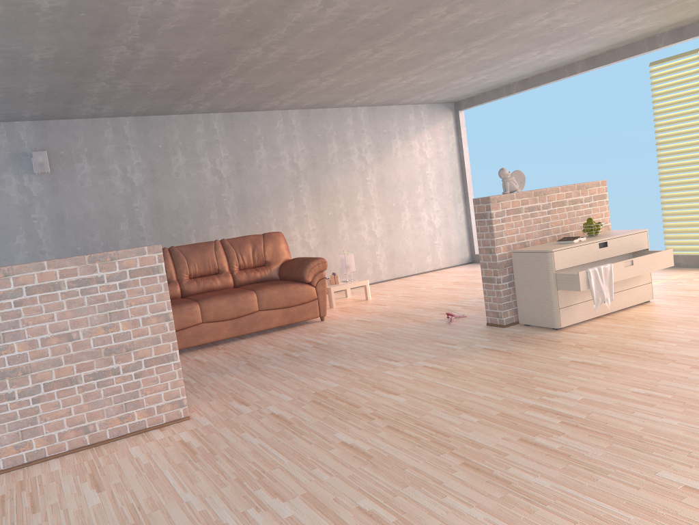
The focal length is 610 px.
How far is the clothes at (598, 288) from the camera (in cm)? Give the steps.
Edge pixels: (598, 265), (607, 309)
Actual span: about 32.5 cm
Span in the image = sqrt((607 - 598)^2 + (309 - 265)^2) = 45 px
Depth = focal length * actual span / span in the image = 610 * 32.5 / 45 = 440.6 cm
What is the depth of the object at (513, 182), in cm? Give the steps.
Edge pixels: (499, 177), (525, 177)
Actual span: about 21.5 cm
Span in the image = 525 - 499 = 26 px
Depth = focal length * actual span / span in the image = 610 * 21.5 / 26 = 504.4 cm
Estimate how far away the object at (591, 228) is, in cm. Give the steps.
Edge pixels: (581, 227), (602, 227)
Actual span: about 17.1 cm
Span in the image = 602 - 581 = 21 px
Depth = focal length * actual span / span in the image = 610 * 17.1 / 21 = 496.7 cm
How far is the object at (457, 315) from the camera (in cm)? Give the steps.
Edge pixels: (446, 311), (466, 317)
Actual span: about 19.1 cm
Span in the image = sqrt((466 - 446)^2 + (317 - 311)^2) = 21 px
Depth = focal length * actual span / span in the image = 610 * 19.1 / 21 = 554.8 cm
